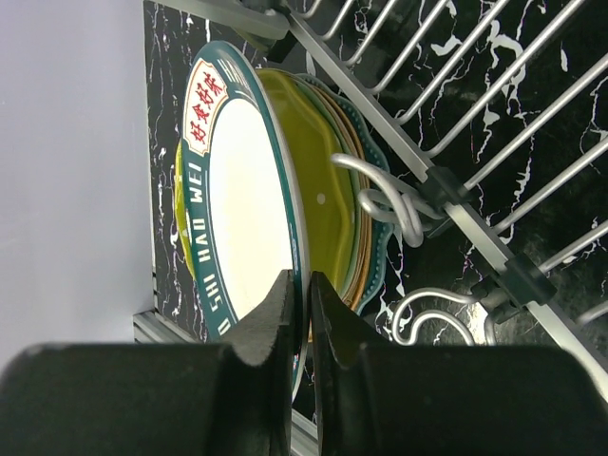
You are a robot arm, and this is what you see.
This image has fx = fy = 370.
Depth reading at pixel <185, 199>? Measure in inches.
11.3 inches
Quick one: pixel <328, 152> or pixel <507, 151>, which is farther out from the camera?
pixel <328, 152>
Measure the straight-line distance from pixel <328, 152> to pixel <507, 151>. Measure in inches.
3.3 inches
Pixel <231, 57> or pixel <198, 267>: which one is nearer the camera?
pixel <231, 57>
